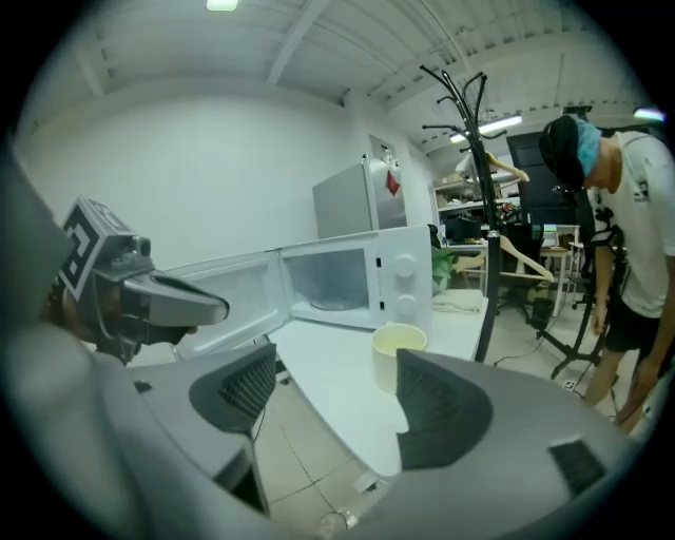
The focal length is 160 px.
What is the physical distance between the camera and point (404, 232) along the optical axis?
0.894 feet

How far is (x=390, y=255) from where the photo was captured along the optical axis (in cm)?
29.5

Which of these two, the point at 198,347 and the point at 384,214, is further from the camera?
the point at 384,214

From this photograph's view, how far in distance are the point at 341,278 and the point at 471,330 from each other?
19.87 inches

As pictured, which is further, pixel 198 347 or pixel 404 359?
pixel 198 347

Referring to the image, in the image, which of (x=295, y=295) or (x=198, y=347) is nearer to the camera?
(x=198, y=347)

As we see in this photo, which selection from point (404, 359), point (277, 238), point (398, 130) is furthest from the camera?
point (398, 130)

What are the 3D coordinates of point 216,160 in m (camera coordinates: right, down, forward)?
(-0.840, -0.743, 0.831)

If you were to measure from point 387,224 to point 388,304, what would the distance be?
29.92 inches

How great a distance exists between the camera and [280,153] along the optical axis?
3.576ft

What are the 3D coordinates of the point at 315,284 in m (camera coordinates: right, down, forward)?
(-0.089, 0.075, 0.671)

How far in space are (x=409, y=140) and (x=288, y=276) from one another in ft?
11.05

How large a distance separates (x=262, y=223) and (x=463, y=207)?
3.29m

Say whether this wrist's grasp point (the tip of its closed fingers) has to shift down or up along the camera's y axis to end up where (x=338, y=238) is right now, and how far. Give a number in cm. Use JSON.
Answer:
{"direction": "up", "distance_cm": 12.0}

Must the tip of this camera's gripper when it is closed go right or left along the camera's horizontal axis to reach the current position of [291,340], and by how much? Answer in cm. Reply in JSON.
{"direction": "left", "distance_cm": 11.7}

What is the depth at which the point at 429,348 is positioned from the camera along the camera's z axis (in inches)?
11.33

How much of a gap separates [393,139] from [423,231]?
2.23m

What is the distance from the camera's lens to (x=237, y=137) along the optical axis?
0.89 m

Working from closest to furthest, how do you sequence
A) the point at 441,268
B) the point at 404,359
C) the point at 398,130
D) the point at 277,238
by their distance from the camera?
the point at 404,359, the point at 441,268, the point at 277,238, the point at 398,130

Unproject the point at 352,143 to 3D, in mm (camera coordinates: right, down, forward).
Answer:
(181, -1373, 1512)

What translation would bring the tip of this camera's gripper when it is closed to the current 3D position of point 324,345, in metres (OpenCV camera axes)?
(-0.023, 0.142, 0.262)

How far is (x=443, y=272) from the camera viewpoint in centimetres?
45.9

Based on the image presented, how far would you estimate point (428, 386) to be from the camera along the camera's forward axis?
0.185ft

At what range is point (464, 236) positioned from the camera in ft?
7.50

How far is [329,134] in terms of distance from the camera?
1350mm

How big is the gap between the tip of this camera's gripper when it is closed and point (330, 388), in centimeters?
21.0

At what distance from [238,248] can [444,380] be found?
1183mm
